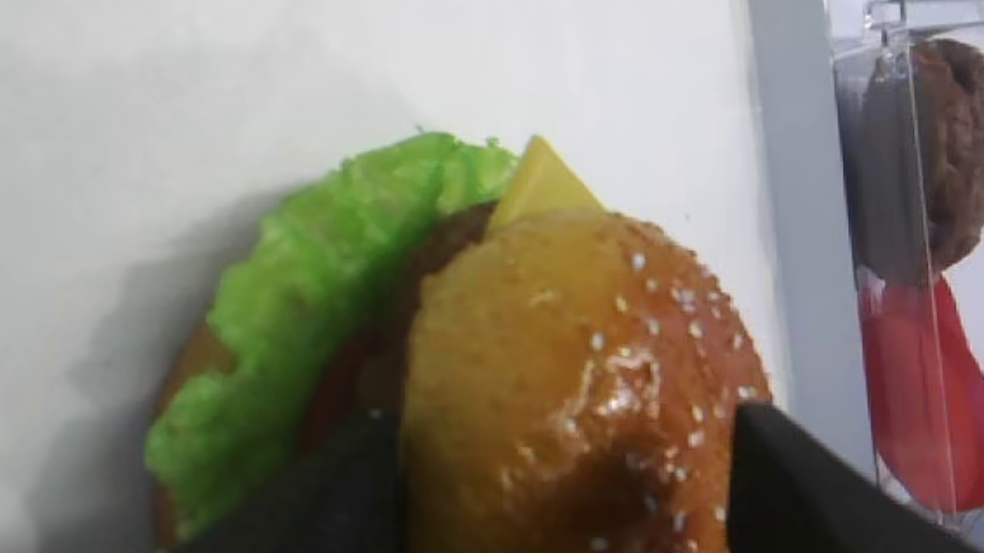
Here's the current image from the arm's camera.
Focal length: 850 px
to get to the hamburger at column 562, row 359, which way does the gripper go and how far on each axis
Answer:
Left: 0.1 centimeters; up: 2.2 centimeters; back: 0.1 centimeters
